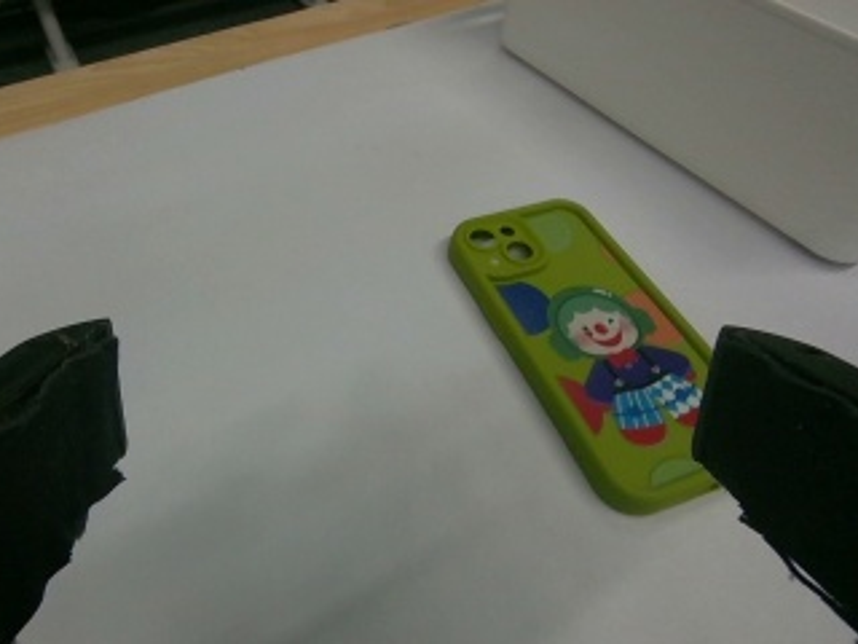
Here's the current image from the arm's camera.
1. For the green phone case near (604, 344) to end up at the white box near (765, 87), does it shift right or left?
right
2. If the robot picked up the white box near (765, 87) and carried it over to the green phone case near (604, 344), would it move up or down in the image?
down
